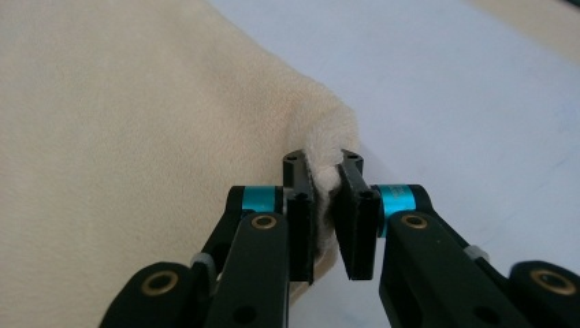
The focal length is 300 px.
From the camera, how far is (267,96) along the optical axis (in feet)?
0.52

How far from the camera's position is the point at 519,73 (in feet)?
0.59

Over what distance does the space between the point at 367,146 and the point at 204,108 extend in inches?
3.85

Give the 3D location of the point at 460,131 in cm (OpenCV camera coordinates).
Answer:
(9.5, -1.8, 16.5)

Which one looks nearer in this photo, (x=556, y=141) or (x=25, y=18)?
(x=556, y=141)

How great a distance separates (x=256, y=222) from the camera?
0.07m

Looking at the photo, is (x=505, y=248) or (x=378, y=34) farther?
(x=378, y=34)

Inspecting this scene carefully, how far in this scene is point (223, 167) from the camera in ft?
0.53

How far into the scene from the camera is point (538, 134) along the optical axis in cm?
16.3

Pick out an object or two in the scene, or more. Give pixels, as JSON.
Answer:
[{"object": "towel", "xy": [328, 146]}]

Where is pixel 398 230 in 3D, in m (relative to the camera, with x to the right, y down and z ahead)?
(0.025, 0.015, 0.067)

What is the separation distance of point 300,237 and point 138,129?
0.456 ft

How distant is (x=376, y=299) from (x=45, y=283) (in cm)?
15.6

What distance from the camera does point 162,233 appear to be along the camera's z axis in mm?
150

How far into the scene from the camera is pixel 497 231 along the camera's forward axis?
142mm

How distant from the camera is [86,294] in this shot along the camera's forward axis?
139 millimetres

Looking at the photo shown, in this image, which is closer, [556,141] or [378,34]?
[556,141]

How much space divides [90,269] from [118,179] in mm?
47
